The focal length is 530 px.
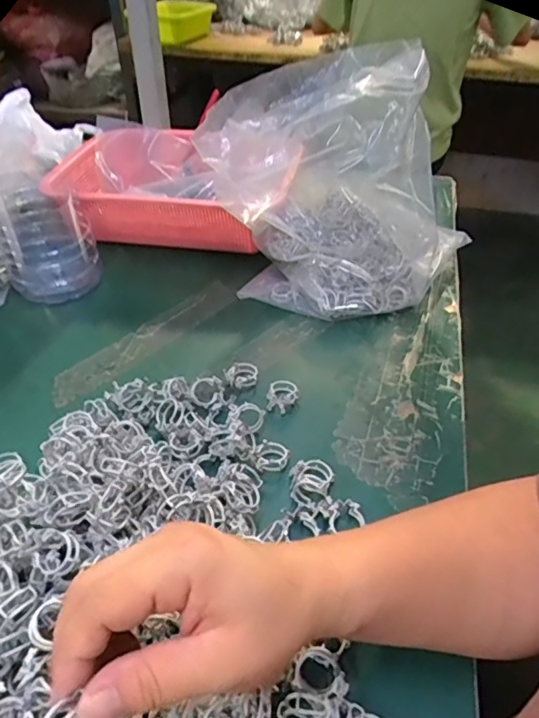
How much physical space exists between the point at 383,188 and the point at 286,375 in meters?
0.199

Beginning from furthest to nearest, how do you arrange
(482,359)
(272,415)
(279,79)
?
(482,359) → (279,79) → (272,415)

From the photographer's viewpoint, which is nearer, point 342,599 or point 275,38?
point 342,599

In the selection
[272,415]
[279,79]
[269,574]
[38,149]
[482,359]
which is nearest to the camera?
[269,574]

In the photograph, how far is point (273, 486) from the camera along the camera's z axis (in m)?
0.397

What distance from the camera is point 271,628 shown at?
21.0 centimetres

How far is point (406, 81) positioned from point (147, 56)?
374mm

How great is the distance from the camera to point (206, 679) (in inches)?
7.76

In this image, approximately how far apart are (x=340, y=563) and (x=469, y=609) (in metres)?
0.083

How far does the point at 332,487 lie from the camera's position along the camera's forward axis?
0.400m

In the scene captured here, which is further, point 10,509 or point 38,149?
point 38,149

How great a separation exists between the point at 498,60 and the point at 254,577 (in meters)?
1.204

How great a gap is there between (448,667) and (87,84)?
6.300 ft

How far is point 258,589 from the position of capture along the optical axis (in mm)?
211

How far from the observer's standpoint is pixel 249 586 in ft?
0.689

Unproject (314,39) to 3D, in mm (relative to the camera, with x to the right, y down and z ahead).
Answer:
(113, -806, 1333)

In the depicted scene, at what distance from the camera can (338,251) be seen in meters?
0.547

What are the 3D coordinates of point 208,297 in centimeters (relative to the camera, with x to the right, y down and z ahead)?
(-6.7, -6.8, 58.4)

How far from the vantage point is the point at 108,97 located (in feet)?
5.627

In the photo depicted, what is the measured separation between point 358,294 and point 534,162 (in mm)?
1972

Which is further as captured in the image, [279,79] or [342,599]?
[279,79]

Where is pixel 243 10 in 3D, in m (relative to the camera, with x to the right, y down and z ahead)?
(-0.076, -1.005, 1.525)

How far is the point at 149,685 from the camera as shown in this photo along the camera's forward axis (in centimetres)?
19.3
